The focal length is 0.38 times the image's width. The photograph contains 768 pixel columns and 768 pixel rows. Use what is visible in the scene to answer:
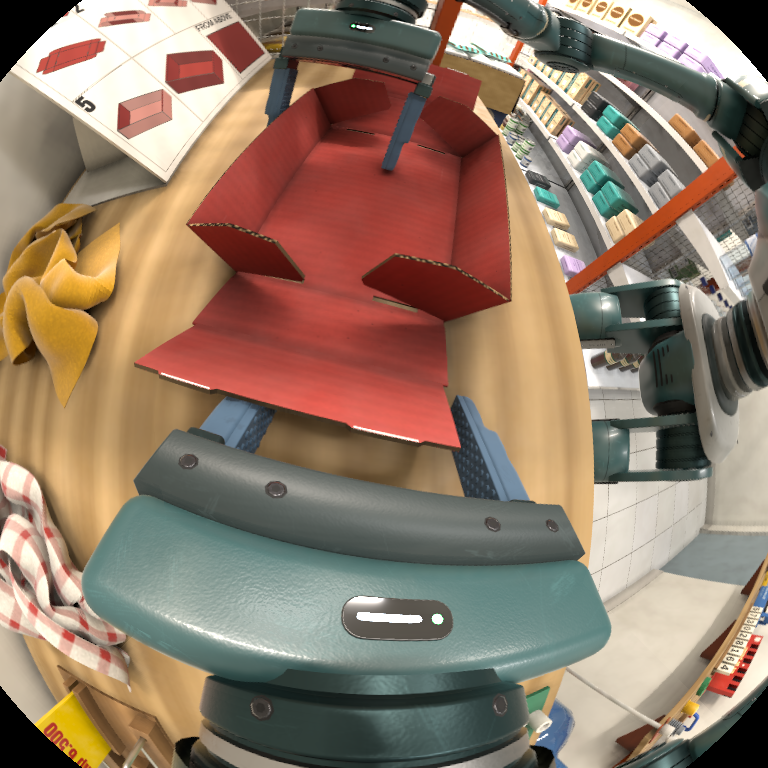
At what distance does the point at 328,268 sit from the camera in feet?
0.593

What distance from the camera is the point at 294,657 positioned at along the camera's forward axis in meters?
0.027

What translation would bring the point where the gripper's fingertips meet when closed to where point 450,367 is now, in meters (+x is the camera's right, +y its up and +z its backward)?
(0.047, 0.014, -0.029)

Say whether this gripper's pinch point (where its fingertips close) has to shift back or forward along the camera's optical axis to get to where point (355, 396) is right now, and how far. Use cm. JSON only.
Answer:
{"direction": "back", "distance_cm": 3.7}

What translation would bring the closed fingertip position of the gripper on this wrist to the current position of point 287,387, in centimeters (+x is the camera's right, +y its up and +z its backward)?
(-3.1, 0.2, 4.6)

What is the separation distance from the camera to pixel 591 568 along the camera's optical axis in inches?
39.43

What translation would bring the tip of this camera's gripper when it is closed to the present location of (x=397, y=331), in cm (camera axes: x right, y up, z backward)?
(1.3, 3.4, -1.6)

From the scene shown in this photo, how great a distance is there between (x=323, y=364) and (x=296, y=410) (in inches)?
1.56

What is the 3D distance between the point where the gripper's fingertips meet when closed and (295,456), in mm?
57

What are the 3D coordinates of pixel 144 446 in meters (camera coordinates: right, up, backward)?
(-0.148, -0.039, -0.137)

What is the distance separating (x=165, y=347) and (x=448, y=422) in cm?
12.7

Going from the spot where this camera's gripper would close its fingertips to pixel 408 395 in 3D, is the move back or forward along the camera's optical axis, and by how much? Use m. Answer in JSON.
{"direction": "back", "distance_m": 0.023}

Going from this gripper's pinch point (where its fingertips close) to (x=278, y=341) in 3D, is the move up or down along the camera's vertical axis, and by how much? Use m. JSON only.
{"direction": "up", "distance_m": 0.025}

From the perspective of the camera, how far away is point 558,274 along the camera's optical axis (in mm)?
223

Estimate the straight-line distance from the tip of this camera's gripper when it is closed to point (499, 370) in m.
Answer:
0.092

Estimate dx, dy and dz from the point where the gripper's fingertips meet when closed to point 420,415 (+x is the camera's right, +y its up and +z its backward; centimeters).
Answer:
(2.0, -0.9, 3.7)

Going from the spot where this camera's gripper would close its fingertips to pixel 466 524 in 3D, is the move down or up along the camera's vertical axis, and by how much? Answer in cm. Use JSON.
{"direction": "down", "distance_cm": 2.9}

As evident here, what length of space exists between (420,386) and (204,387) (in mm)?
96

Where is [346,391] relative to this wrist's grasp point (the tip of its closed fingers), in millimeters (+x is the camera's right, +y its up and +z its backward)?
(-9, 0, 36)

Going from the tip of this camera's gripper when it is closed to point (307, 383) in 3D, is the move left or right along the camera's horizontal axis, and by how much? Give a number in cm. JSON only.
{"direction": "left", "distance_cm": 2.5}
